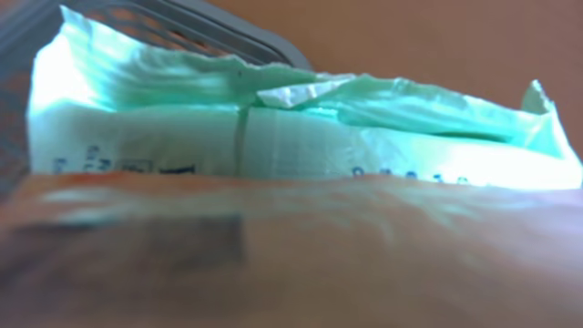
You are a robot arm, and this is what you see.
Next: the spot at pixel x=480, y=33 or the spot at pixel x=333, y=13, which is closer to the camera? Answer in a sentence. That's the spot at pixel x=480, y=33.
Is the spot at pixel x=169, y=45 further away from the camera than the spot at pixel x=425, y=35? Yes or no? No
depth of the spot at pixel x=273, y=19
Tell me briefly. Close to 555 mm.
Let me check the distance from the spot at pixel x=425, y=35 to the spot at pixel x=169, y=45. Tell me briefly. roughly 380 mm
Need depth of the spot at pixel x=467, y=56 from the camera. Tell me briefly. 459 mm or so.
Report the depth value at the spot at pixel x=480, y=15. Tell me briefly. Maybe 408 mm.
